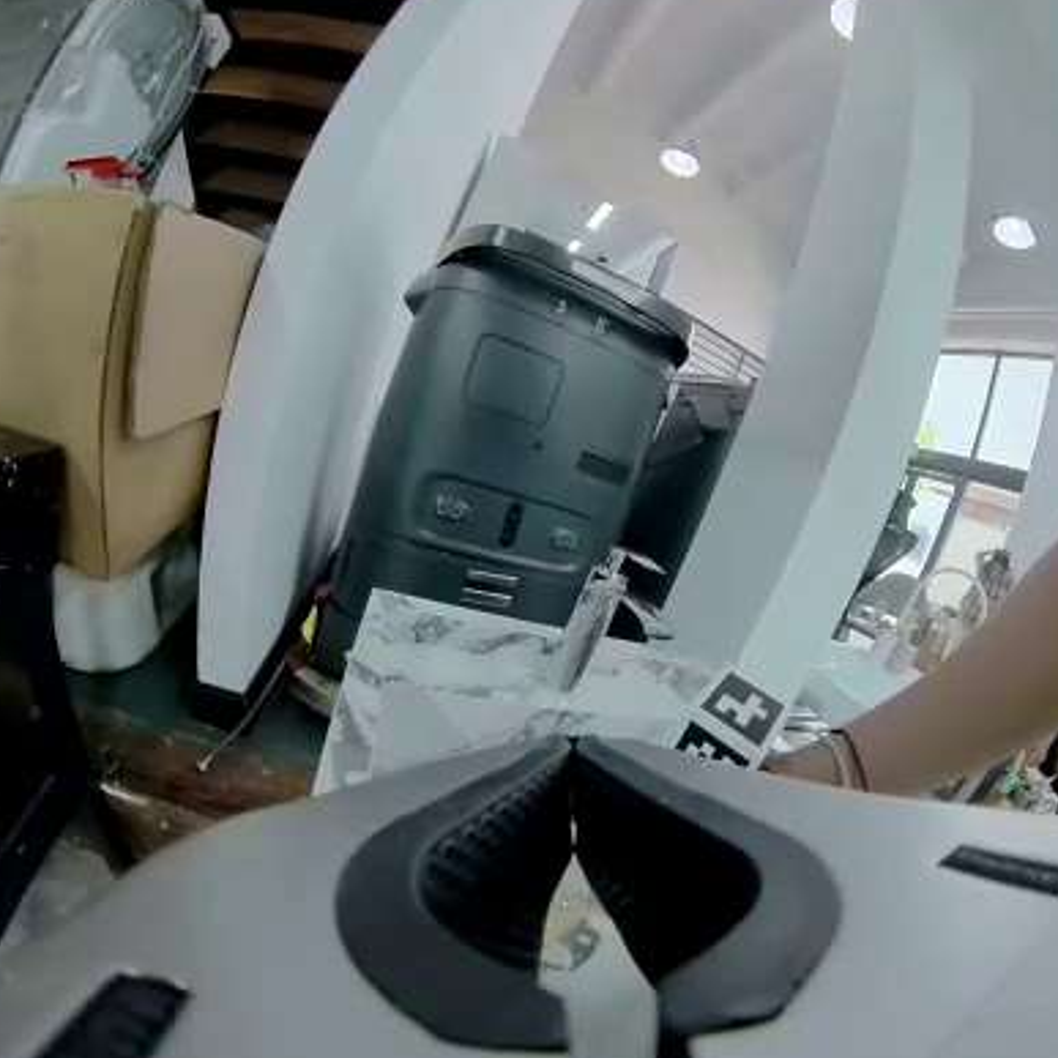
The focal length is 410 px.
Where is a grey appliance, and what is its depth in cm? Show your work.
Position in the image: (529, 446)
Edges: (374, 437), (630, 504)
Size in the image = √((630 - 374)² + (504 - 437)²) = 265 px
Actual size ≈ 51.4 cm
Distance = focal length × actual size / size in the image = 410 × 51.4 / 265 = 79.5 cm
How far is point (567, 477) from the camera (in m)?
0.774
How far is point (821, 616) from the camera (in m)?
0.637
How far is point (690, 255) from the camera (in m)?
3.244
